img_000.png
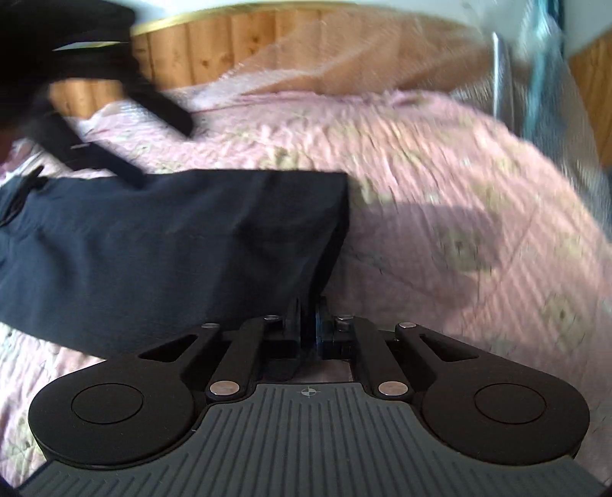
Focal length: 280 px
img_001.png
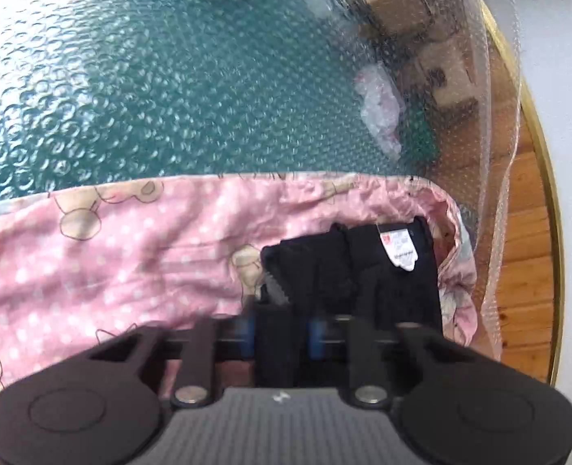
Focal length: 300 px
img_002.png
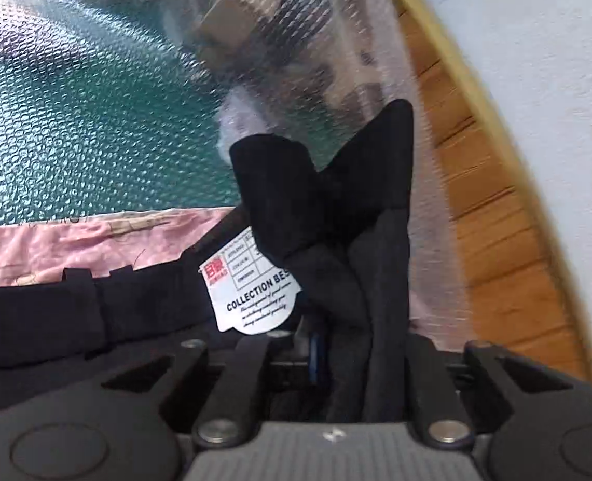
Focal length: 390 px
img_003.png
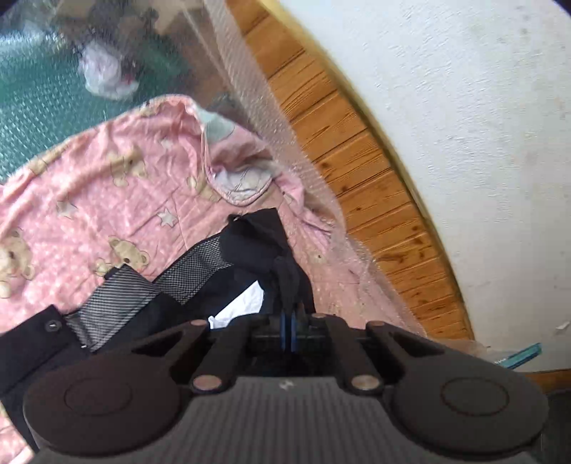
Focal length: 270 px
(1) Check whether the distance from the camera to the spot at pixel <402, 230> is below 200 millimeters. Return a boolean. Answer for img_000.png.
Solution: false
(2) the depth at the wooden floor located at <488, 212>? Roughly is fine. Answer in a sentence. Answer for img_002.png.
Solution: Along the camera's viewing axis, the wooden floor located at <488, 212> is 392 millimeters out.
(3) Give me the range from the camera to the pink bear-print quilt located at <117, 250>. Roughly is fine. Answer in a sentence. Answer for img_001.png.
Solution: The pink bear-print quilt located at <117, 250> sits 127 millimeters from the camera.
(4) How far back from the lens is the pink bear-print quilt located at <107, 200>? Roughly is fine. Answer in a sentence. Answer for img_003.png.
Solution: The range from the camera to the pink bear-print quilt located at <107, 200> is 240 millimeters.
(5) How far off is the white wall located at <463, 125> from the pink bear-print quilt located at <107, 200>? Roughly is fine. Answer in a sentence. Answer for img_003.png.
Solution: The pink bear-print quilt located at <107, 200> and the white wall located at <463, 125> sit about 555 millimeters from each other.
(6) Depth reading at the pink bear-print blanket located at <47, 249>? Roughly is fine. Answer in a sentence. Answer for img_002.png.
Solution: The camera is separated from the pink bear-print blanket located at <47, 249> by 276 millimeters.
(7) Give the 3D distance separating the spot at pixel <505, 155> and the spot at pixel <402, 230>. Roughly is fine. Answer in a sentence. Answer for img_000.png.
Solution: The 3D distance between the spot at pixel <505, 155> and the spot at pixel <402, 230> comes to 322 millimeters.
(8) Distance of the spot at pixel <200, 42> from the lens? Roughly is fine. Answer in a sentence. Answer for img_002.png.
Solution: By my estimate, the spot at pixel <200, 42> is 392 millimeters from the camera.
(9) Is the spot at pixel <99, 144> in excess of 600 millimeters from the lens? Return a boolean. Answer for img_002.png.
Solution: false
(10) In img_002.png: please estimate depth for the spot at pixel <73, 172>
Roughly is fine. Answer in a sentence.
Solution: The z-distance from the camera to the spot at pixel <73, 172> is 322 millimeters.
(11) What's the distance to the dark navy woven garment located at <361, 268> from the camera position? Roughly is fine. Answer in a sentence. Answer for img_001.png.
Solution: The camera sees the dark navy woven garment located at <361, 268> at a depth of 204 millimeters.
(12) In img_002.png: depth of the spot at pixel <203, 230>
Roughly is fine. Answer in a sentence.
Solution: The spot at pixel <203, 230> has a depth from the camera of 370 millimeters.
